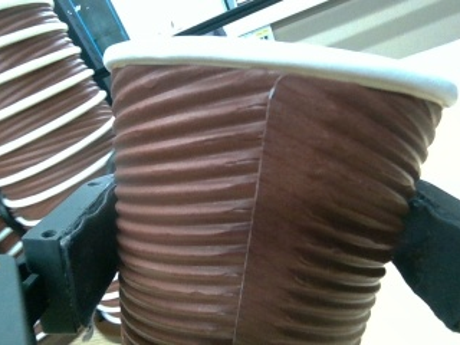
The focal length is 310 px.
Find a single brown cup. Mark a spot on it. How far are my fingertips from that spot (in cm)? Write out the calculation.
Where the fingertips would meet: pixel (250, 196), depth ≈ 11.2 cm
Single brown cup: pixel (260, 209), depth ≈ 5.8 cm
Ahead = object depth - fingertip depth = 5.8 - 11.2 = -5.4 cm
Right of the fingertips ≈ -0.3 cm
Down from the fingertips ≈ -0.2 cm
Distance = √(ahead² + right² + down²) = √((-5.4)² + (-0.3)² + (-0.2)²) = 5.4 cm
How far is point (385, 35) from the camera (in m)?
1.365
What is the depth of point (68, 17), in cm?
137.9
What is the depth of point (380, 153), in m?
0.060
